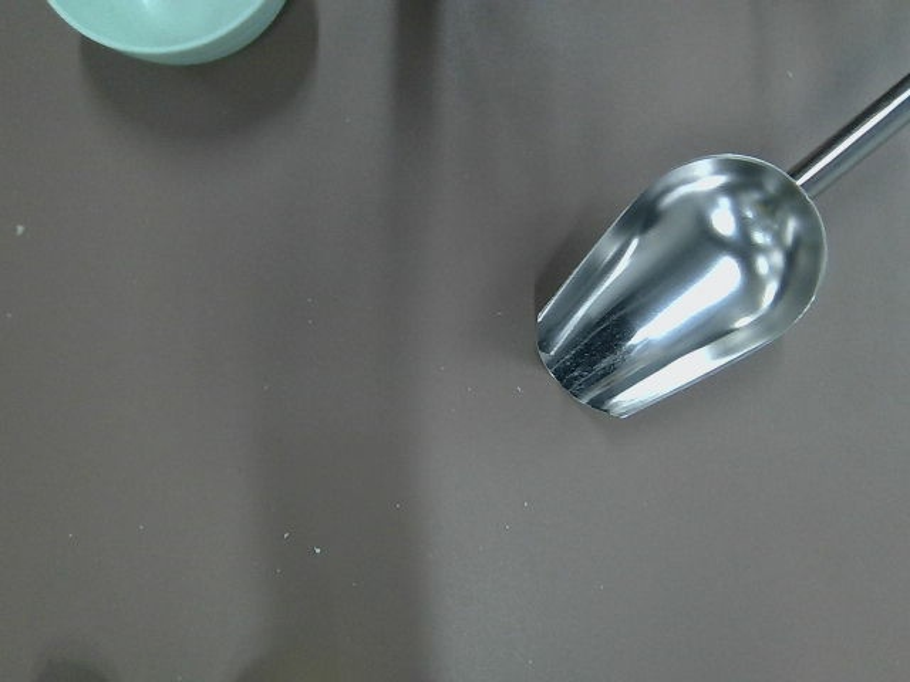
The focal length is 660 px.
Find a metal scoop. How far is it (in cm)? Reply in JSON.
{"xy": [683, 284], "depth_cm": 33.0}
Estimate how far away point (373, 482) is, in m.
0.36
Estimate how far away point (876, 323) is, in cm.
35.0
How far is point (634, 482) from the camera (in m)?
0.35
